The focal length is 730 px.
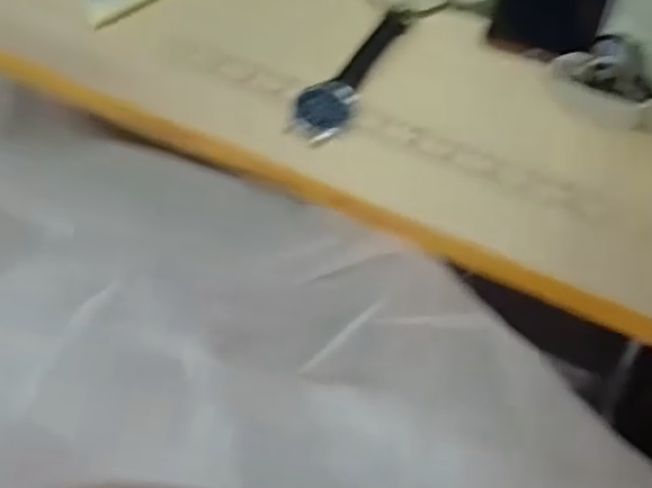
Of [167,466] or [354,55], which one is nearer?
[167,466]

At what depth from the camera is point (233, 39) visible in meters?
0.517

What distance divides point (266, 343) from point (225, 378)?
3.3 cm

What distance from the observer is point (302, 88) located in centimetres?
49.4

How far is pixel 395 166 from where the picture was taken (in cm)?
46.6

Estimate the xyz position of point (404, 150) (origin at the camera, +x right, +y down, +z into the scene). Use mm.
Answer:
(51, -61, 468)

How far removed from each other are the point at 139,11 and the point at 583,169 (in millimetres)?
331

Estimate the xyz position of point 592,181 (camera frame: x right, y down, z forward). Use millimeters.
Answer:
(163, -38, 433)

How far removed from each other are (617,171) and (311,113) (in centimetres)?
19.8

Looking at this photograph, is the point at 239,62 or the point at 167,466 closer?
the point at 167,466

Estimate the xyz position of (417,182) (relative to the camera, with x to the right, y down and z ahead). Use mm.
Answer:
(58, -39, 462)

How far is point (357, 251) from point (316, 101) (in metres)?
0.103

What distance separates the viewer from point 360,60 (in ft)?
1.627

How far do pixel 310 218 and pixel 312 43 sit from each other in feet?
0.403

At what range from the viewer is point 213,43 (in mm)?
517

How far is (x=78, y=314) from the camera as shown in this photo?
46.2cm

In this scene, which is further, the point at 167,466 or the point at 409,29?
the point at 409,29

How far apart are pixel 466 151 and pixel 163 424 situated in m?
0.251

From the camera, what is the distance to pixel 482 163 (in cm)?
45.7

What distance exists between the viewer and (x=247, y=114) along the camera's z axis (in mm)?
493

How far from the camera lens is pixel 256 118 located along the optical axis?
491 mm
